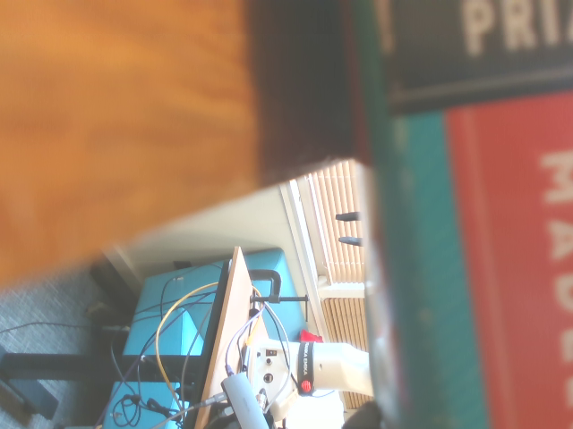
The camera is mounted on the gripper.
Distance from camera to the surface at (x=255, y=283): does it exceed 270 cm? no
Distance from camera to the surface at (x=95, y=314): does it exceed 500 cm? no
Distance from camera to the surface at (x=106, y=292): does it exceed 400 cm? no
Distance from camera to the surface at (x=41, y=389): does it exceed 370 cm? no
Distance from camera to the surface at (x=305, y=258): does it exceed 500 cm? no
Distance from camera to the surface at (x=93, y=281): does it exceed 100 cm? yes
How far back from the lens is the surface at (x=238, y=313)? roughly 121 cm
